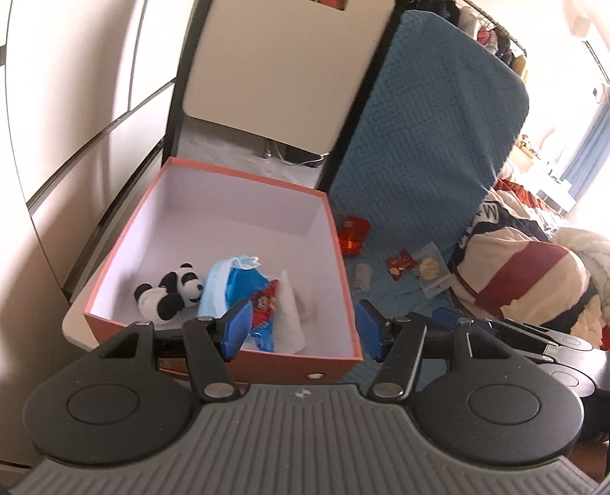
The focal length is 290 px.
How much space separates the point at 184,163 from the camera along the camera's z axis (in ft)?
1.547

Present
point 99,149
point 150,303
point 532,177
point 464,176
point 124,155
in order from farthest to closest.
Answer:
point 532,177
point 124,155
point 464,176
point 99,149
point 150,303

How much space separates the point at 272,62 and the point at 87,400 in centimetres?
50.5

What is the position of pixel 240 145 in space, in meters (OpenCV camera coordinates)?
(-0.395, -0.584, 1.683)

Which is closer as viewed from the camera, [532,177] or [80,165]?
[80,165]

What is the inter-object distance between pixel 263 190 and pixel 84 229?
39.4 cm

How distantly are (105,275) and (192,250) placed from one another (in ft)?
0.697

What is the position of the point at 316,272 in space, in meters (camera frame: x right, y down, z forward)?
(0.021, 0.057, 0.493)

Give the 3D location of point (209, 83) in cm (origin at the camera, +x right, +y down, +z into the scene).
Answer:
(-16.9, -27.9, 43.7)

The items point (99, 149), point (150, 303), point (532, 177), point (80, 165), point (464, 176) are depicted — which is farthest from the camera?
point (532, 177)

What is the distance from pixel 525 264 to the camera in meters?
0.457

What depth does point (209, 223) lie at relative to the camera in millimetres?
538

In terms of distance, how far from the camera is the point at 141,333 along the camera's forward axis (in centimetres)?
8.2

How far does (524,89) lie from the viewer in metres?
0.401

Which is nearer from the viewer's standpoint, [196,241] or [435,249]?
[196,241]

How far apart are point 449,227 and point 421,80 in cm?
33.9

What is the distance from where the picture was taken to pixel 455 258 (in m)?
0.630

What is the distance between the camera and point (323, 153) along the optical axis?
0.513m

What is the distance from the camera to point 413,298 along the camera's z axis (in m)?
0.586

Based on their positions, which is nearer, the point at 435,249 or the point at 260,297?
the point at 260,297

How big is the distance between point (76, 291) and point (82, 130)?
32.5 cm

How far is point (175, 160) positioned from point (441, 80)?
502 millimetres

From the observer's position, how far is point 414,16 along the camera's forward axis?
0.338m
